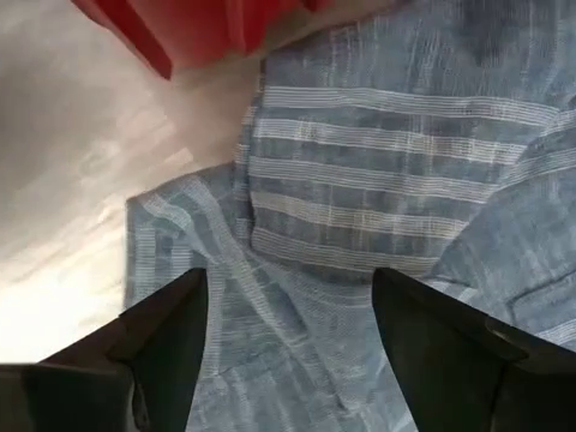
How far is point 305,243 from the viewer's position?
0.525ft

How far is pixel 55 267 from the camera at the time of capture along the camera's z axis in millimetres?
166

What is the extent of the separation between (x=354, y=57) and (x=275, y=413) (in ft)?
0.509

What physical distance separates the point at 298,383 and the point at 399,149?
111 mm

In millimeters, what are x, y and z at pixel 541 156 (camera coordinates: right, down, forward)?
(108, -25, 175)

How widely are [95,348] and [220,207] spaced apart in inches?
4.13

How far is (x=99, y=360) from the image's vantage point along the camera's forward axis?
5.7cm

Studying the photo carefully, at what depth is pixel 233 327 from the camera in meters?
0.172

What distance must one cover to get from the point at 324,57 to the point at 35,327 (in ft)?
0.561

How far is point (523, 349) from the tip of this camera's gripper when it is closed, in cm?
5.8

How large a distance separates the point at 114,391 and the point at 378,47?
143 millimetres

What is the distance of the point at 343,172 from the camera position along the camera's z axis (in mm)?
158

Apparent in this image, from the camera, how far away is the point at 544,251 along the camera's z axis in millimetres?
179

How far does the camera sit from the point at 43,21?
15.9 cm

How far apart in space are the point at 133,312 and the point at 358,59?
12.1cm

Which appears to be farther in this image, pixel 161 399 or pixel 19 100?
pixel 19 100

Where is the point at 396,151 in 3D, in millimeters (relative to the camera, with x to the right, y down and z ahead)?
(42, -25, 156)

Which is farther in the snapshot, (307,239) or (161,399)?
(307,239)

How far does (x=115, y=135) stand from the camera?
0.538 feet

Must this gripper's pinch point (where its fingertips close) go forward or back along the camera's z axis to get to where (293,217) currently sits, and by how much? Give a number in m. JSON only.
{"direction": "forward", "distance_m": 0.050}

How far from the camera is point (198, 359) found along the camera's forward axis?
0.093 metres

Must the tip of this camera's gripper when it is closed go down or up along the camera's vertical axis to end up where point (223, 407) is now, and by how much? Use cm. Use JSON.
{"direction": "down", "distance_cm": 6.7}

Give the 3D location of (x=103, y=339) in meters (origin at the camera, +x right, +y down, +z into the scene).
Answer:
(-0.032, 0.021, 0.064)

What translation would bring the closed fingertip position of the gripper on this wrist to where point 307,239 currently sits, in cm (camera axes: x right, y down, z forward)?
(0.7, -1.1, 5.0)
